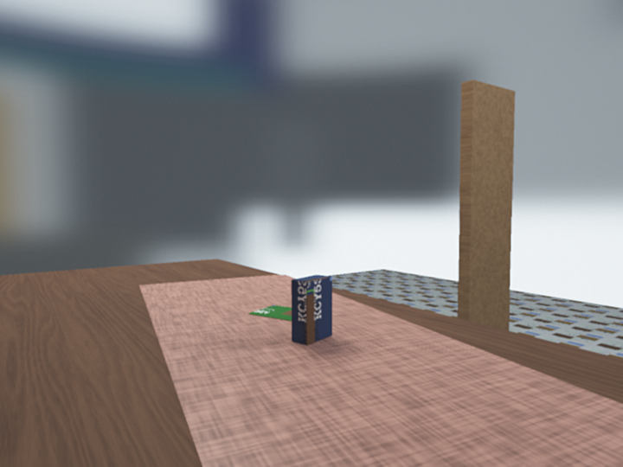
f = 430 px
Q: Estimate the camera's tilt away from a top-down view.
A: 86 degrees
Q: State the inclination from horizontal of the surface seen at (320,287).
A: 90 degrees
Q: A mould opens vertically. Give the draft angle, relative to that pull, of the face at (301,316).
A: 0 degrees
